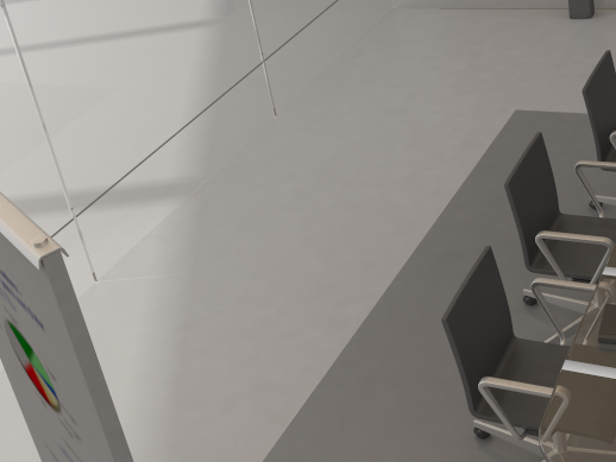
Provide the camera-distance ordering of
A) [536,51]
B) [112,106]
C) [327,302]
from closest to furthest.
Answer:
[327,302], [112,106], [536,51]

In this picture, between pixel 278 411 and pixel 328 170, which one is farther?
pixel 328 170

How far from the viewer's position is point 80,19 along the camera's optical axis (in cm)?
508

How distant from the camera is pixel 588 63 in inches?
258

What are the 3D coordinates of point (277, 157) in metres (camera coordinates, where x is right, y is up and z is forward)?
(-0.18, 0.44, 6.25)

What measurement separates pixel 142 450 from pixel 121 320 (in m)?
0.96

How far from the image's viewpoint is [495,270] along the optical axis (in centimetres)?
360

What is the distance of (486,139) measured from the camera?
19.5 ft

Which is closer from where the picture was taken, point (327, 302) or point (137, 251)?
point (327, 302)

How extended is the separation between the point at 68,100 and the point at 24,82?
1.00ft

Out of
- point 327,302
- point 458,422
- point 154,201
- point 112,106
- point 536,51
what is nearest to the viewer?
point 458,422

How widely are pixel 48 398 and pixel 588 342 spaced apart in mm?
1831

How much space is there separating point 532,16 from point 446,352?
374 cm

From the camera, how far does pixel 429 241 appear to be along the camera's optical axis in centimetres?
516

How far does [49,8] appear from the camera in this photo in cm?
490

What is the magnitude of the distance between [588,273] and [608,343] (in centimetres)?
85

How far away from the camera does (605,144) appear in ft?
15.3

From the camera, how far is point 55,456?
84.5 inches

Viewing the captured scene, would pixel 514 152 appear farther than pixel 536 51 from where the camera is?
No

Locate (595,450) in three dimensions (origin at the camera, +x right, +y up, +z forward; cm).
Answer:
(76, -58, 282)

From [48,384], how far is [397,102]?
4.97 meters

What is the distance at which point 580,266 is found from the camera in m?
4.03

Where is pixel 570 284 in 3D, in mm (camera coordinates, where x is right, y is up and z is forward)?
(884, -179, 3581)
